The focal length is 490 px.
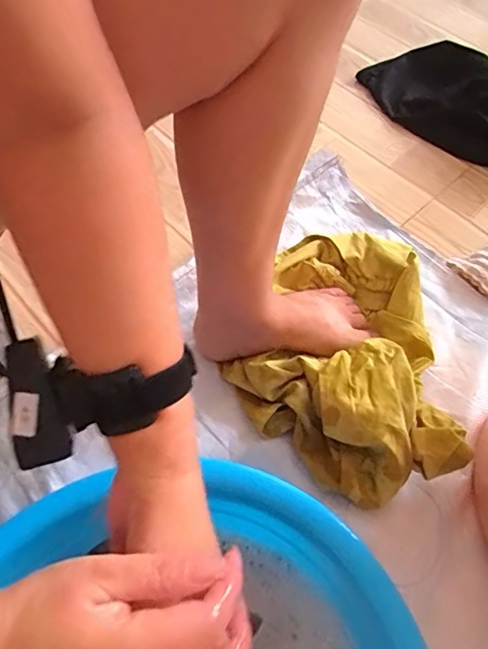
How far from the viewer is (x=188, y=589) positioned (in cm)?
26.0

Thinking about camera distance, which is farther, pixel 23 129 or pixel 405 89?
pixel 405 89

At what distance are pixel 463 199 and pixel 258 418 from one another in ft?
1.405

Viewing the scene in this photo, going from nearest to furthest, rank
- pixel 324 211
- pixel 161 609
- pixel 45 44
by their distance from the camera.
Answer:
pixel 45 44
pixel 161 609
pixel 324 211

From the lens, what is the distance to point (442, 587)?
0.442 meters

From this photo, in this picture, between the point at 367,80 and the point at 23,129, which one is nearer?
the point at 23,129

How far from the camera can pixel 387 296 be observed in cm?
55.6

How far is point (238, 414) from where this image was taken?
1.682 ft

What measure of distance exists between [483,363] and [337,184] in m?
0.284

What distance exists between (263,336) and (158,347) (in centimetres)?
25.3

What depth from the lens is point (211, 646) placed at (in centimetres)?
26.1

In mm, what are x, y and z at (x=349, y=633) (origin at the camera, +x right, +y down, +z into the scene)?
(82, 231, 394)

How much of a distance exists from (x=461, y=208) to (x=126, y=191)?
1.835 feet

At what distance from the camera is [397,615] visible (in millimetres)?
350

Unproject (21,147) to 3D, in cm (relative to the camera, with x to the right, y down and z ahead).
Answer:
(-10.1, -8.2, 22.7)

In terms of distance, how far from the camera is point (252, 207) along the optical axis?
362mm

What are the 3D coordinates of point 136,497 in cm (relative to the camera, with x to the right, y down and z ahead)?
(-5.6, 9.1, 28.3)

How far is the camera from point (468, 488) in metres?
0.471

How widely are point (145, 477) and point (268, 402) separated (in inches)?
9.32

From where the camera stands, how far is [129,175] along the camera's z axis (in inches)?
8.98

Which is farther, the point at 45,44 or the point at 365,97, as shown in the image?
the point at 365,97

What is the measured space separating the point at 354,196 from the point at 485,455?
1.130ft

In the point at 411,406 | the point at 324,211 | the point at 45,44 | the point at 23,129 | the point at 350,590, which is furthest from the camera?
the point at 324,211
